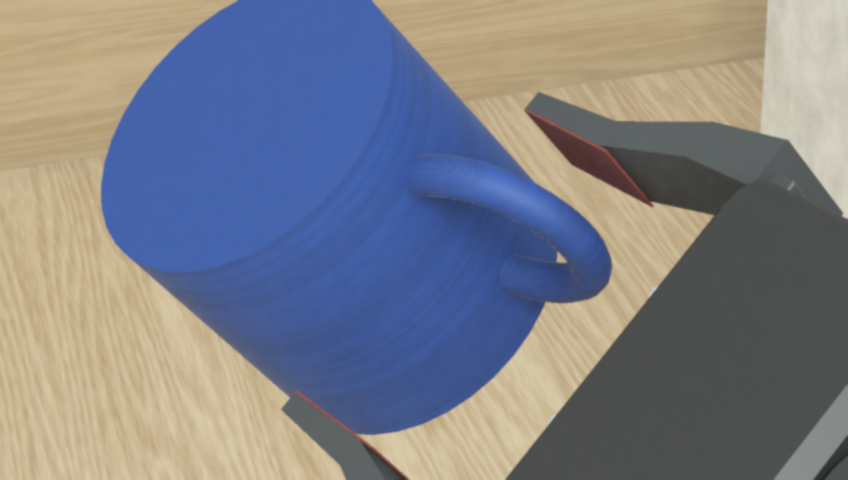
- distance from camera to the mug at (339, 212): 0.55 meters.
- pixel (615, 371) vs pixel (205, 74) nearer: Pixel (615, 371).
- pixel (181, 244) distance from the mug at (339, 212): 0.04 meters.
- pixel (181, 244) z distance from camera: 0.56 meters.
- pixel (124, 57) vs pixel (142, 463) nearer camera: Pixel (142, 463).
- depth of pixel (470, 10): 3.45 meters.
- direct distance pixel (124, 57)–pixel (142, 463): 0.87 meters.
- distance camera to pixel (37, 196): 3.21 meters.
